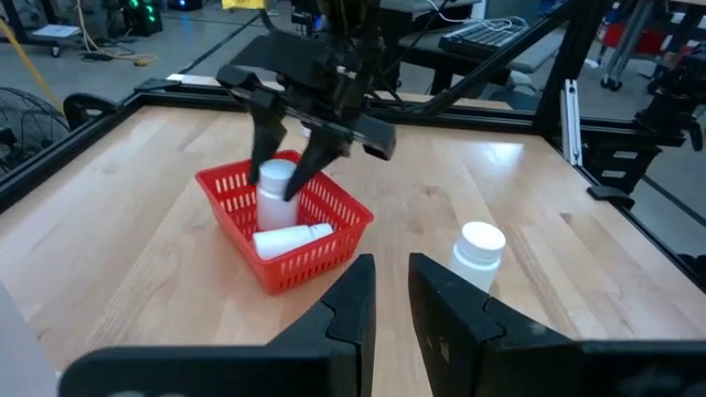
Q1. When pixel columns are numbered from the right, which object has the smaller column index, the round white cap at pixel [276, 169] or the bottle at pixel [477, 253]?
A) the bottle
B) the round white cap
A1. A

Q2. Which side of the bottle at pixel [477, 253] is the inner side, facing the round white cap at pixel [276, 169], in the image, right or left?
A) right
B) left
A2. B

